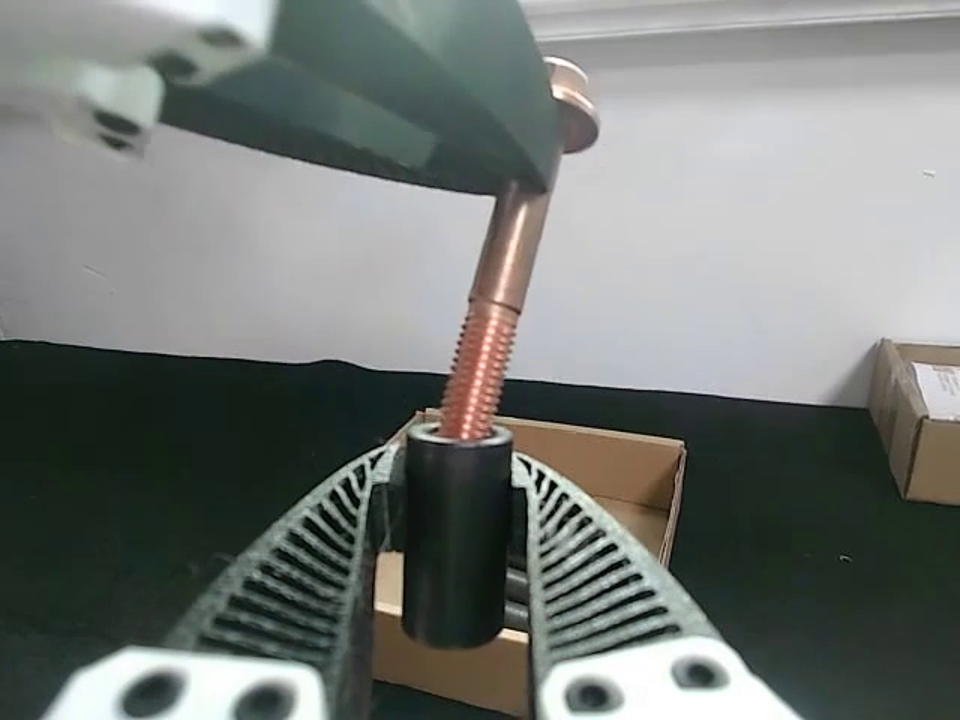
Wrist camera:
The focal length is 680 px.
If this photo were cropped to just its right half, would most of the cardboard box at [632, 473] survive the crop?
Yes
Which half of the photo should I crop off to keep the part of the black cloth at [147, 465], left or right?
Right
